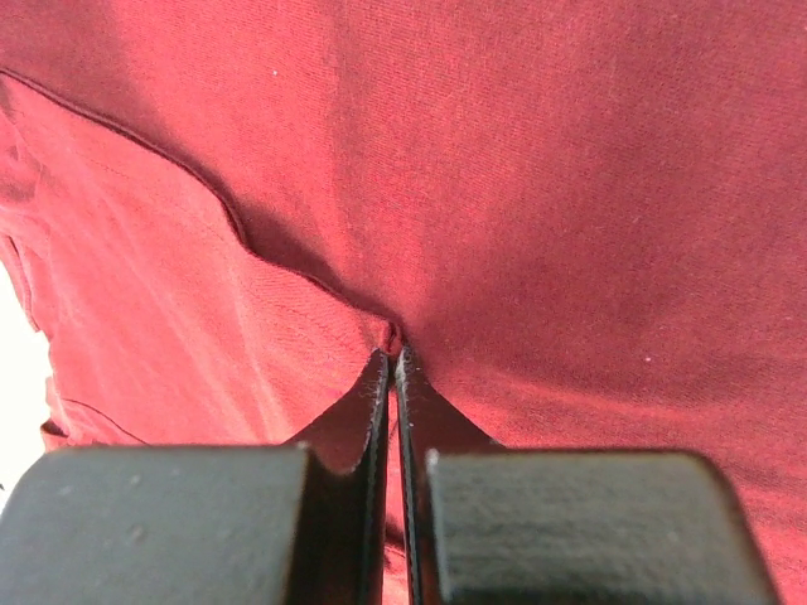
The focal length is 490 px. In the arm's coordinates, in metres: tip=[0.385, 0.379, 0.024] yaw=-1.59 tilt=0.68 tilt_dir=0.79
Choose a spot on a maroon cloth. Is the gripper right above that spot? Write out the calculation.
Maroon cloth: pixel (552, 189)
Spot straight below the gripper: (398, 363)
Gap right in the picture ≈ 0.040 m
Gap up in the picture ≈ 0.058 m
Picture right, in the arm's axes = (cos(yaw), sin(yaw)) = (cos(-1.59), sin(-1.59)) = (-0.019, -1.000)
Picture up, in the arm's axes = (-sin(yaw), cos(yaw)) = (1.000, -0.019)
Move = gap right × picture right + gap up × picture up = 0.040 × (-0.019, -1.000) + 0.058 × (1.000, -0.019) = (0.057, -0.041) m
New position = tip + move = (0.385, 0.379) + (0.057, -0.041) = (0.442, 0.338) m
Distance to move = √(0.057² + (-0.041)²) = 0.070 m
Lined up (within 0.02 m)? 0.070 ≥ 0.02, so no
